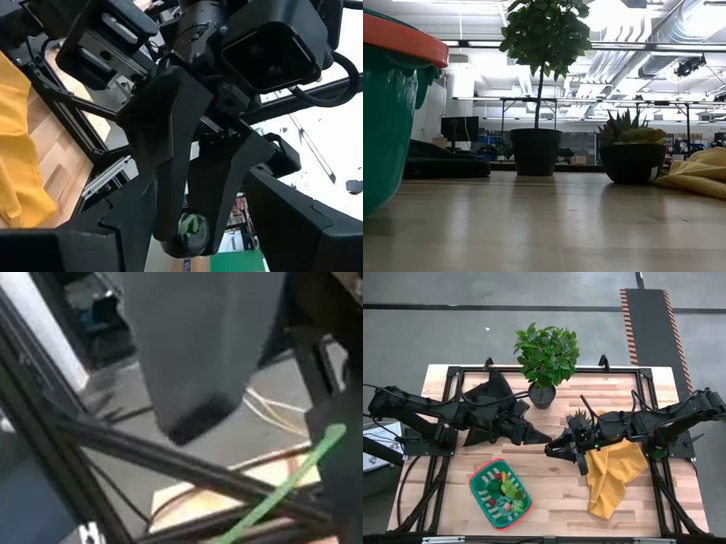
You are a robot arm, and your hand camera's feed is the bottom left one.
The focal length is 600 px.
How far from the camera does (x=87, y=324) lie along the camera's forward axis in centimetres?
399.1

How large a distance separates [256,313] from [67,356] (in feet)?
12.54

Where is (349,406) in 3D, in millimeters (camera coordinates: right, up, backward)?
(38, 0, -141)

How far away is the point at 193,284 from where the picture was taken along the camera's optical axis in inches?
3.39

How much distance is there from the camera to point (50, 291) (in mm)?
3775

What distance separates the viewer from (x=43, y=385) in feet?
1.88

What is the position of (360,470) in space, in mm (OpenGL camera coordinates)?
(34, -12, -118)

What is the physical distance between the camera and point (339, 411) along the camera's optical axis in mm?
143

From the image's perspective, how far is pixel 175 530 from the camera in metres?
0.71

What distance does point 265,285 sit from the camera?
0.08 m

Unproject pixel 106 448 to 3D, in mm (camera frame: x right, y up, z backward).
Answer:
(-74, -40, -582)

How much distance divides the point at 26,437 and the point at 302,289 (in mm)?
464

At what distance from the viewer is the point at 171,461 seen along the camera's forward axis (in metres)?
0.59

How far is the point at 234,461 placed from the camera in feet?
7.63

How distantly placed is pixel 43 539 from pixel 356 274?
1.43 meters

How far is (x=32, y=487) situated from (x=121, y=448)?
4.050 feet
